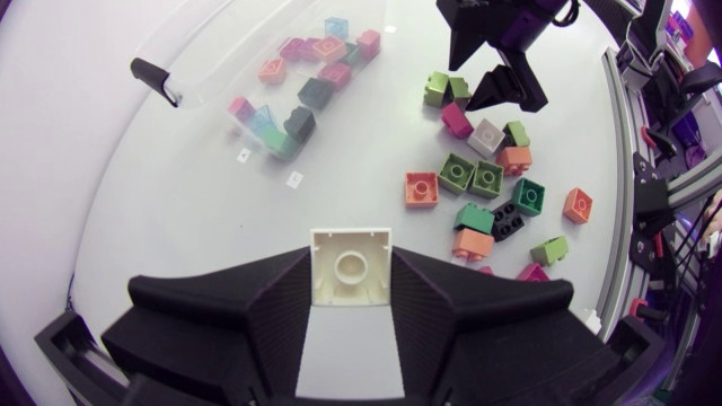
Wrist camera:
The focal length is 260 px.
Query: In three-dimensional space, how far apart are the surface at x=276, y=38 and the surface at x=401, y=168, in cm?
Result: roughly 18.2 centimeters
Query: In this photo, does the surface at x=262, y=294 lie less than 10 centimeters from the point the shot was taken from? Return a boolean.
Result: true
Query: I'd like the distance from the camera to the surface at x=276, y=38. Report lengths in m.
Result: roughly 0.150 meters
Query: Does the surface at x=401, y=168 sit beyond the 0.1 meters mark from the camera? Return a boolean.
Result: true
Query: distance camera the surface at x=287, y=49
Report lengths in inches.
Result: roughly 7.0 inches
